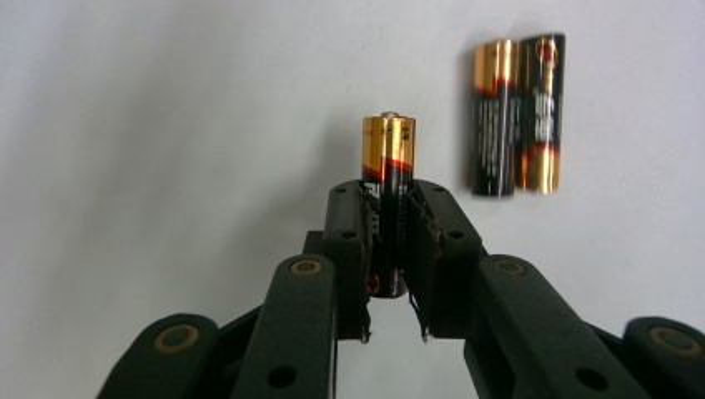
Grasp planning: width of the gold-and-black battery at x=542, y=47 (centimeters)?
The estimated width of the gold-and-black battery at x=542, y=47 is 1.3cm.

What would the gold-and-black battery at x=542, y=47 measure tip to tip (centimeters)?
The physical length of the gold-and-black battery at x=542, y=47 comes to roughly 5.0cm.

